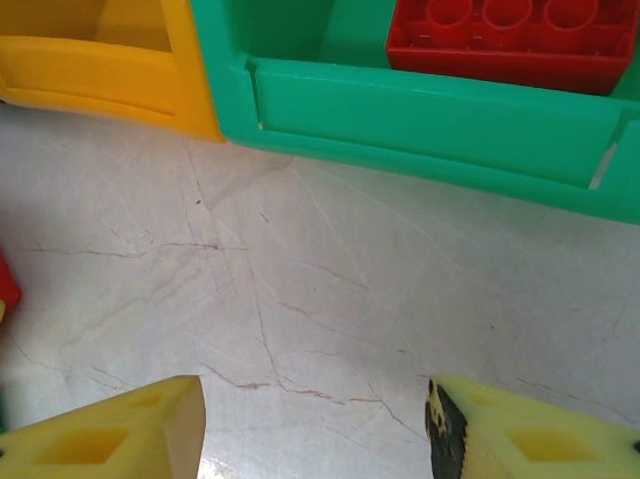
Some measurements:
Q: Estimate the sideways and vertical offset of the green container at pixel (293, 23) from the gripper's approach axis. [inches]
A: It's 0.3 inches left and 2.6 inches up in the gripper's frame.
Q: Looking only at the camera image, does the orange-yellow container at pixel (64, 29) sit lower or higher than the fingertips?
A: The orange-yellow container at pixel (64, 29) is higher in the camera image.
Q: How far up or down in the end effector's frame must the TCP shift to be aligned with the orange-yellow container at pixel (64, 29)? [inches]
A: Shift 2.5 inches up.
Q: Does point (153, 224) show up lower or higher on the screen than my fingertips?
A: Point (153, 224) is higher in the image.
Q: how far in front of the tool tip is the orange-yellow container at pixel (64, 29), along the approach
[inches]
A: 6.1 inches from the fingertips.
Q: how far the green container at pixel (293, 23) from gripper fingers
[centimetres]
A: Something like 11.6 centimetres.
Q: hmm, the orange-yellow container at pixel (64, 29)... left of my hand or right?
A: The orange-yellow container at pixel (64, 29)? left.
